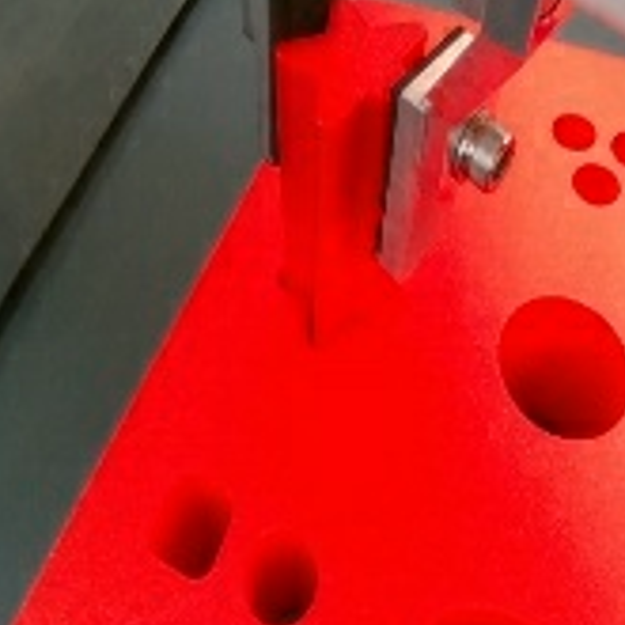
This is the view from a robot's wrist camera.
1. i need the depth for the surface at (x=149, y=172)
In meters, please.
0.282 meters
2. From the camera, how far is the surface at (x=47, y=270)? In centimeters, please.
25.7 centimeters
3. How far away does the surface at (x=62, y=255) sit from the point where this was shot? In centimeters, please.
26.1 centimeters
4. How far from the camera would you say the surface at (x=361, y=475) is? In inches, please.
5.9 inches
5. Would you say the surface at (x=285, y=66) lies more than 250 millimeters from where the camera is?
No
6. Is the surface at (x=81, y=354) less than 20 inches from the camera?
Yes
